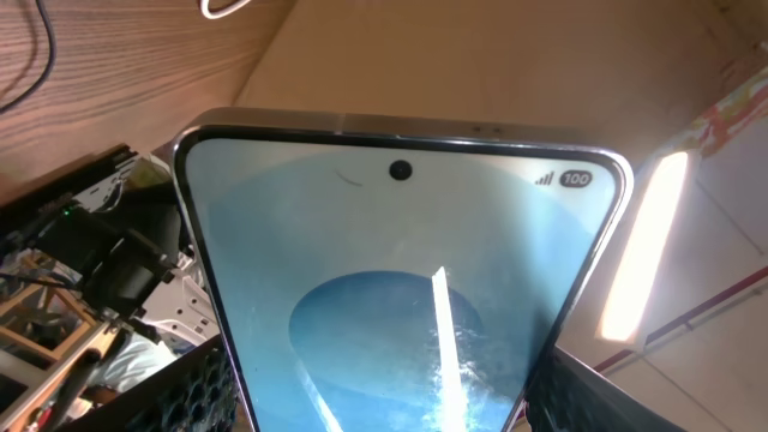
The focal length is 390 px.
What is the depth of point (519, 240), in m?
0.072
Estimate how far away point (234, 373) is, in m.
0.093
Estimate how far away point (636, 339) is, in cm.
180.7
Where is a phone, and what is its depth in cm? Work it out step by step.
Position in the image: (401, 234)
Edges: (203, 267), (581, 288)
Size in the image = √((581 - 203)² + (288 - 267)²) = 379 px
Physical size ≈ 7.5 cm
Depth = focal length · physical size / size in the image = 390 · 7.5 / 379 = 7.7 cm
